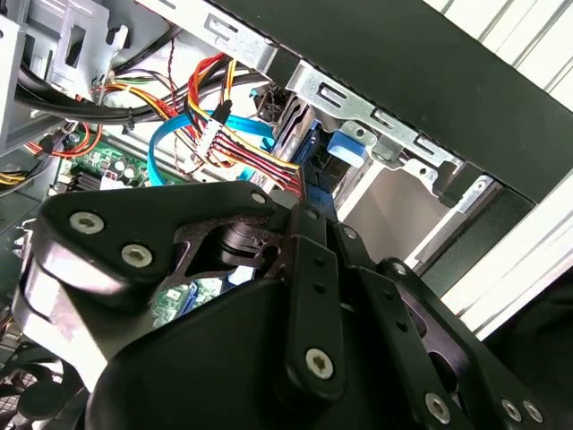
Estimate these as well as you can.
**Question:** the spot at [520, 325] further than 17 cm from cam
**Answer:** Yes

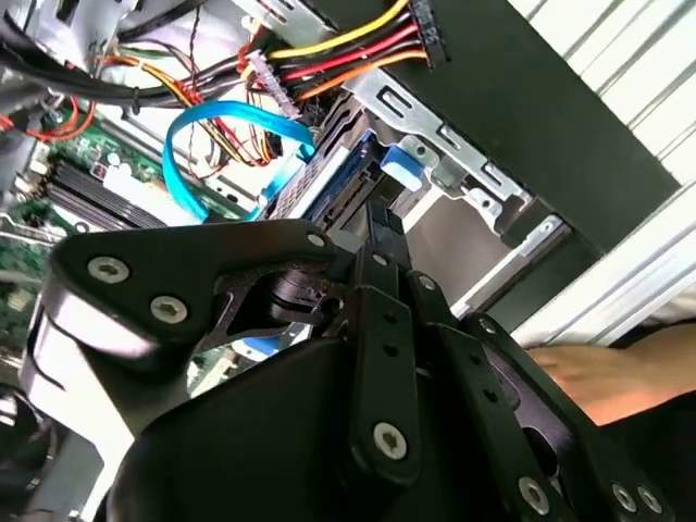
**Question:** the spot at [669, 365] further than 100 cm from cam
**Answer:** No

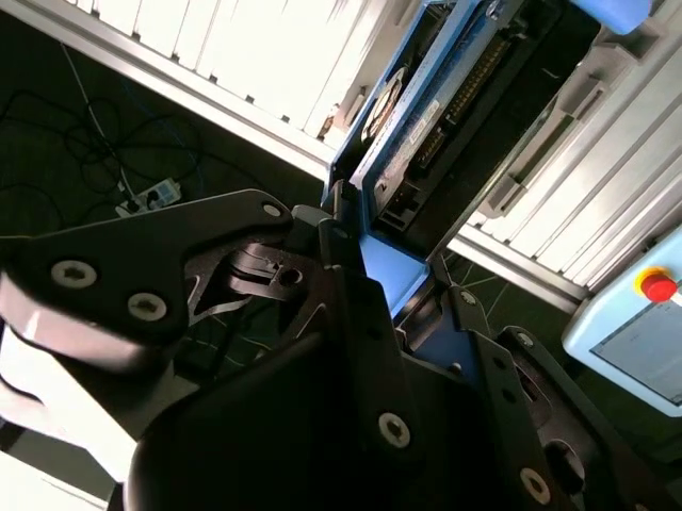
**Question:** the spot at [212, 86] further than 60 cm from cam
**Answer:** No

